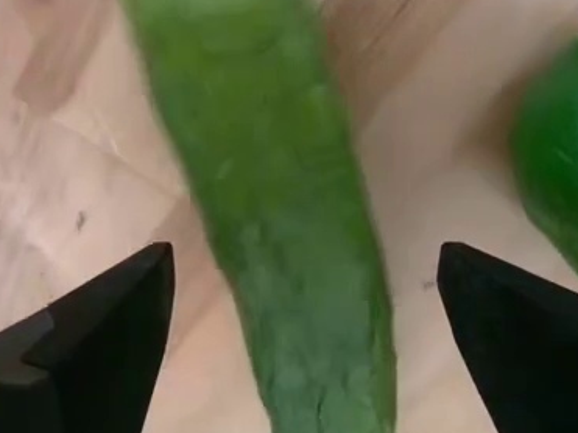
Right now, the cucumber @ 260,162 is 3.7 centimetres from the gripper tips.
